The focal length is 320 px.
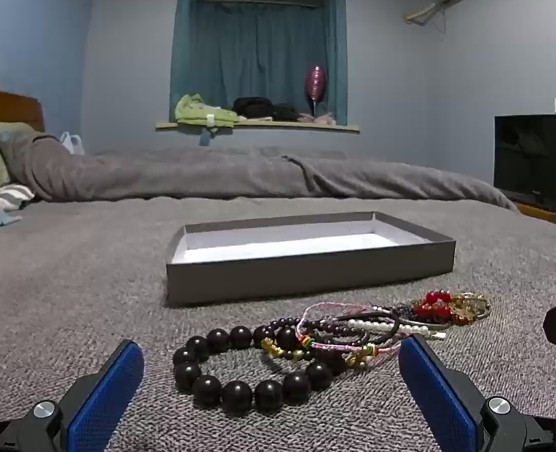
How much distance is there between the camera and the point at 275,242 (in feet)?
1.47

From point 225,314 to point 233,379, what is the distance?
0.08 metres

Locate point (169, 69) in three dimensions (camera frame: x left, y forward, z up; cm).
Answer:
(83.9, 217.1, 124.8)

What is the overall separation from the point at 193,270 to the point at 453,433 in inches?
8.54

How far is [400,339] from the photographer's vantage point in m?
0.18

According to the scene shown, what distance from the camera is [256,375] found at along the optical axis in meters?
0.15

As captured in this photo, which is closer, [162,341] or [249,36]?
[162,341]

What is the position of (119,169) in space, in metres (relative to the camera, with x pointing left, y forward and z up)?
(0.508, 0.921, 0.189)

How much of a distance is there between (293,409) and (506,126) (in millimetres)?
1938

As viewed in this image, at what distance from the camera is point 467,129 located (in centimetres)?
202.0

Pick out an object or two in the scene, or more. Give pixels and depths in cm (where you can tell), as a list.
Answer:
- big black bead bracelet (251,371)
- gray box (308,273): 26.4 cm
- gray bed cover (15,324): 17.7 cm

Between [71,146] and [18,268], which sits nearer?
[18,268]

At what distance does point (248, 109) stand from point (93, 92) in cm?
129.9

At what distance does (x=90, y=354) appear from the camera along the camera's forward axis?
15.6 cm

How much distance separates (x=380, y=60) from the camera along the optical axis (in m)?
2.38

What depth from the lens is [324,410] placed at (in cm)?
12.9

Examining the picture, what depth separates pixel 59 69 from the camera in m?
1.61

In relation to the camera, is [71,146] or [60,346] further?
[71,146]
